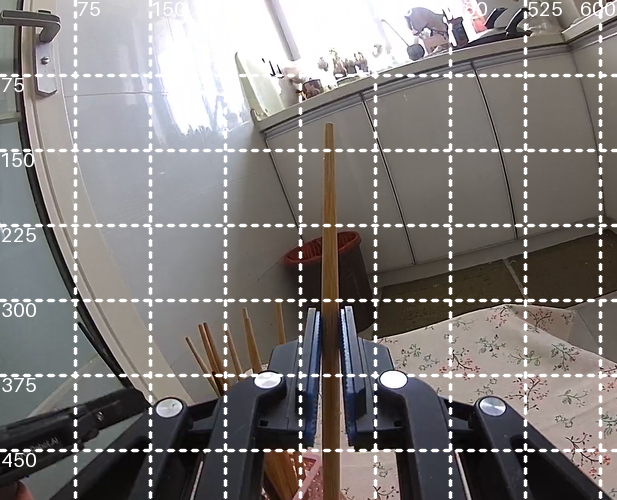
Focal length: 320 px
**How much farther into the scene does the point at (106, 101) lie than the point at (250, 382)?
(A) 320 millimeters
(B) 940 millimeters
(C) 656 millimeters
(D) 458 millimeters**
(D)

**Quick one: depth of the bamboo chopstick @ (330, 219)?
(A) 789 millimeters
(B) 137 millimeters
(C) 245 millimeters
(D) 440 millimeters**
(B)

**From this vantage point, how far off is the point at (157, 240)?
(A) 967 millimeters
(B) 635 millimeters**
(B)

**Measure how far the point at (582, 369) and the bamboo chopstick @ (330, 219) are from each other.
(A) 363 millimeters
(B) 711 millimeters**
(A)

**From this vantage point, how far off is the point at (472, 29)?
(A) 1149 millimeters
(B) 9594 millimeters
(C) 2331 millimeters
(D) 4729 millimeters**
(A)

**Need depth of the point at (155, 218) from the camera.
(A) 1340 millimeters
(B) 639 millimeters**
(B)

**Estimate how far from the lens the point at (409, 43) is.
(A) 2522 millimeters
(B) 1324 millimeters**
(B)

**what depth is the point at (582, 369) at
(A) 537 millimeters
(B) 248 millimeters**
(B)

